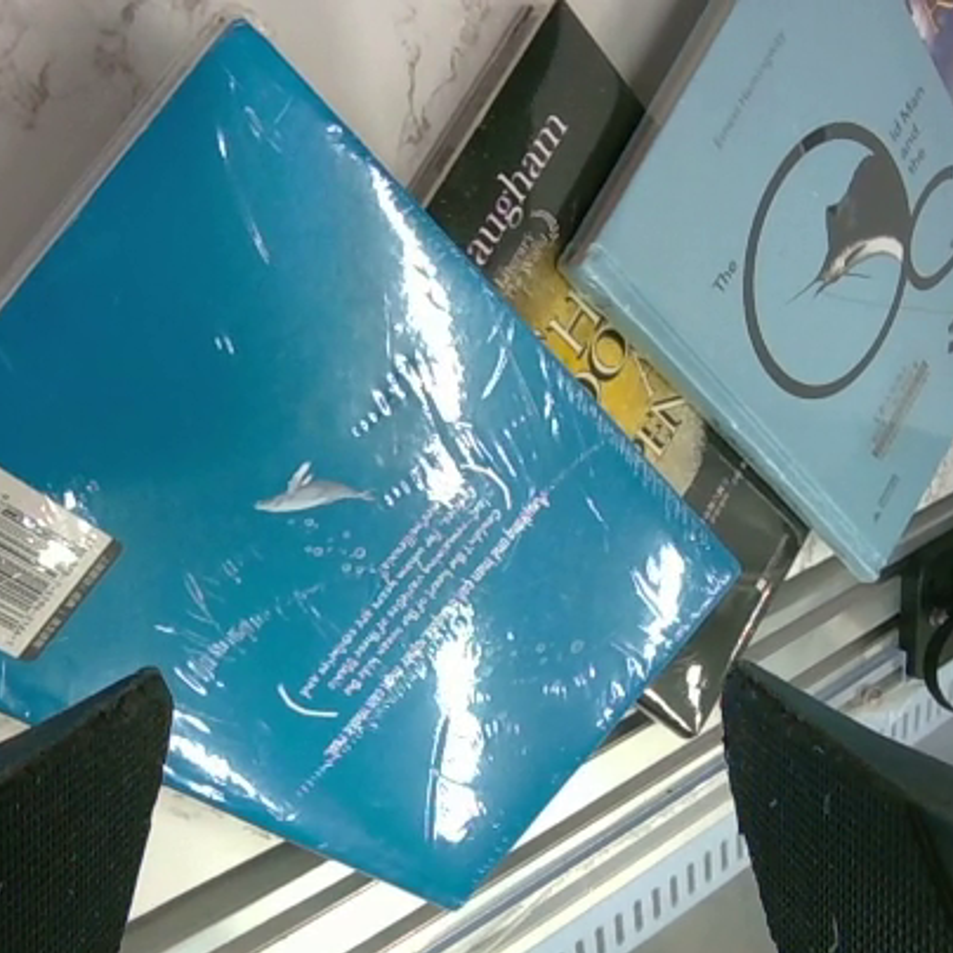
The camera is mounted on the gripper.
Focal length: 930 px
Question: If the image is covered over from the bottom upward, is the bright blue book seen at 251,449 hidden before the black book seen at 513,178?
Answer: yes

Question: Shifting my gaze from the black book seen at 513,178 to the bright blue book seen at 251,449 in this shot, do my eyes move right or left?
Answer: left

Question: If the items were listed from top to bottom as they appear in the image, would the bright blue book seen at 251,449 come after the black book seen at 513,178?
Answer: yes

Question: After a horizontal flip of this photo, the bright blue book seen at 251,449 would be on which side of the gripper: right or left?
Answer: right

